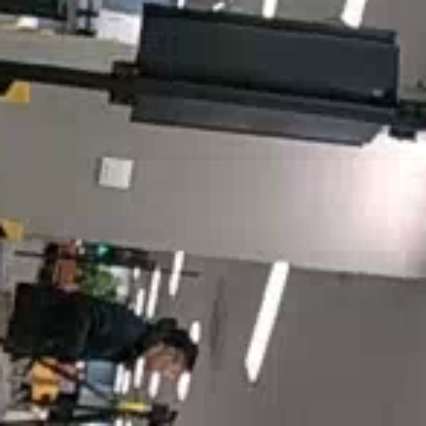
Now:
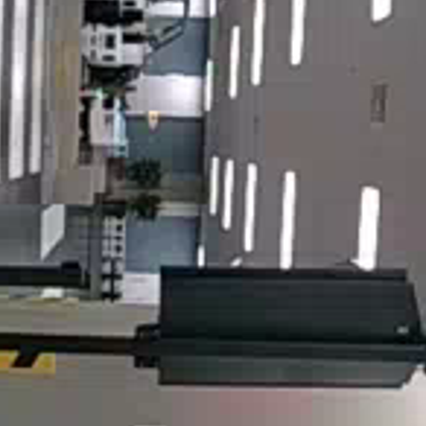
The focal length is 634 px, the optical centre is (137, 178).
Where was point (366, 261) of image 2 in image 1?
[352, 19]
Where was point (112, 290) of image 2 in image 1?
[87, 27]
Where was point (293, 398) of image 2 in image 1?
[256, 145]
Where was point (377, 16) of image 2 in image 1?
out of view
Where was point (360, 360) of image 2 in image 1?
[331, 116]
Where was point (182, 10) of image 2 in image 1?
out of view
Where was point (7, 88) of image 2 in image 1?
out of view
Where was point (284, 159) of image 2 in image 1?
out of view
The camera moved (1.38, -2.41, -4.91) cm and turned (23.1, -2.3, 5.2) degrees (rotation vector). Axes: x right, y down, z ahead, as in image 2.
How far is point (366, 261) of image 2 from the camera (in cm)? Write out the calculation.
Same point in image 1: (352, 19)
Lens distortion: small
Without the rotation = (352, 19) rotated by (-23.1, 2.3, -5.2) degrees = (372, 258)
Parallax in x = 372 - 366 = 6 px, too small to triangulate
Estimated depth ≈ 454.8 cm
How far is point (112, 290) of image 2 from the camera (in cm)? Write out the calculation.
Same point in image 1: (87, 27)
Lens distortion: small
Without the rotation = (87, 27) rotated by (-23.1, 2.3, -5.2) degrees = (112, 290)
Parallax in x = 112 - 112 = 0 px, too small to triangulate
Estimated depth ≈ 1267.3 cm
